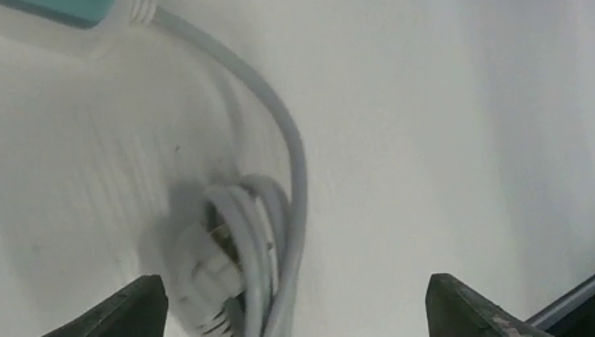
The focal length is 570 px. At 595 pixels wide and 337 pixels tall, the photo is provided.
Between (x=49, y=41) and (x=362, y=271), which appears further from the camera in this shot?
(x=362, y=271)

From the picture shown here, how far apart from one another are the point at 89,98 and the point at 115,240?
5.9 centimetres

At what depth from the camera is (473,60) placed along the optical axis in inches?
13.84

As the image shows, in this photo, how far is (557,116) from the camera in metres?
0.393

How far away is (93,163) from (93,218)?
2.2 centimetres

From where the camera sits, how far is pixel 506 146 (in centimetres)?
36.5

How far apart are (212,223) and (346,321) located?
0.099 m

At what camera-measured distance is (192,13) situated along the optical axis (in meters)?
0.260

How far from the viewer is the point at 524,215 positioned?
0.371m

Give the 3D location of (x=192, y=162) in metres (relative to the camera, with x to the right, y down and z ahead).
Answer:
(-0.047, -0.002, 0.257)

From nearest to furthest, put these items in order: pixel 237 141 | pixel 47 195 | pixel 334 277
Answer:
pixel 47 195 → pixel 237 141 → pixel 334 277

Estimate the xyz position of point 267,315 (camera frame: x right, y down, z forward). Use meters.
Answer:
(-0.013, 0.062, 0.239)

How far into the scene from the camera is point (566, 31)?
40.1cm

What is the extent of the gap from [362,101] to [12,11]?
167 millimetres

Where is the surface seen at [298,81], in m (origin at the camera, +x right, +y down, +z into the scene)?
(0.001, -0.042, 0.287)

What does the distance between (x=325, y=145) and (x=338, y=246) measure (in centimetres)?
5.2

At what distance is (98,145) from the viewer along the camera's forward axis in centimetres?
23.6

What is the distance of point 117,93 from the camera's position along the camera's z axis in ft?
0.792

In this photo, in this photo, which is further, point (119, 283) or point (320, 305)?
point (320, 305)

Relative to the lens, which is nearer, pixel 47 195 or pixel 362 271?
pixel 47 195

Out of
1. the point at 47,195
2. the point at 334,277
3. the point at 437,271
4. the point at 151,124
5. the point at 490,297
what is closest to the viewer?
the point at 47,195

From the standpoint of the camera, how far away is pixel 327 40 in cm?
29.7

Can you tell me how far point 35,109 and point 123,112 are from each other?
0.034 m
